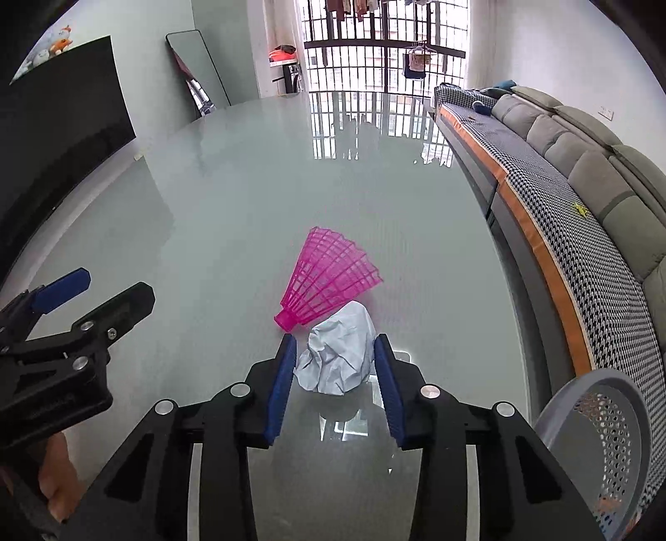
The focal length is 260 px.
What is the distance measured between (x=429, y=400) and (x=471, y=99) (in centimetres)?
288.0

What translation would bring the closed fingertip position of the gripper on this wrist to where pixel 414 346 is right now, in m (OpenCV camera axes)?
(0.052, 0.005, 0.033)

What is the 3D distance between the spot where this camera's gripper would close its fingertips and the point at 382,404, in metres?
0.05

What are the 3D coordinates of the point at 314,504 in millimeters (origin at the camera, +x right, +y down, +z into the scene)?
(-11, 122, 103)

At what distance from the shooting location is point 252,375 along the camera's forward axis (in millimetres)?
85

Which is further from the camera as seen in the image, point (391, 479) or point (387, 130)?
point (387, 130)

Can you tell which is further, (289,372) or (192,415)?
(289,372)

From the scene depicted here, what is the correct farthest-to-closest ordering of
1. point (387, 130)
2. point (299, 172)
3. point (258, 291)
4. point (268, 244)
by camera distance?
1. point (387, 130)
2. point (299, 172)
3. point (268, 244)
4. point (258, 291)

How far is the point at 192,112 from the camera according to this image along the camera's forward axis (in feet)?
5.14

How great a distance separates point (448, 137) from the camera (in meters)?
1.92

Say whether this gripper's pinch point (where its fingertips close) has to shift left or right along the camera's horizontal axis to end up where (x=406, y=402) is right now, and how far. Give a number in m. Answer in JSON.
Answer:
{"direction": "right", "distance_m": 0.021}

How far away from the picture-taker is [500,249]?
1.22 metres

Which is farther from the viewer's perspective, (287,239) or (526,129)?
(526,129)

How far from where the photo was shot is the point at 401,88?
275.0 centimetres

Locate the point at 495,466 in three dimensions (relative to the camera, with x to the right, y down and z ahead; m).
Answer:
(0.045, 0.051, 0.047)

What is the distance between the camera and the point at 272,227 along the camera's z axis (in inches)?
9.76

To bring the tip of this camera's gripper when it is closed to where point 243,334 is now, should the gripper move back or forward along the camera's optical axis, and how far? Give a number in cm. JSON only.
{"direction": "forward", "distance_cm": 4.5}

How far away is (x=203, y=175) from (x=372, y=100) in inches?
23.44

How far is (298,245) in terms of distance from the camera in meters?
0.23

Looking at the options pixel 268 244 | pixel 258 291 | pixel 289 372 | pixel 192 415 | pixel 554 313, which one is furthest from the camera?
pixel 554 313

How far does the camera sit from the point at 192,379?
152 mm

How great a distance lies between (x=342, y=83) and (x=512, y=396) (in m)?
4.03

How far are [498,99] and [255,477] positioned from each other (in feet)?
10.20

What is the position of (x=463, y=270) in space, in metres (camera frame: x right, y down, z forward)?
(0.110, -0.012, 0.201)

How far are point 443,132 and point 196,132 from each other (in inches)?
90.77

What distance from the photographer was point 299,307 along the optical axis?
16.6cm

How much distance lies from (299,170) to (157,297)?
0.24 metres
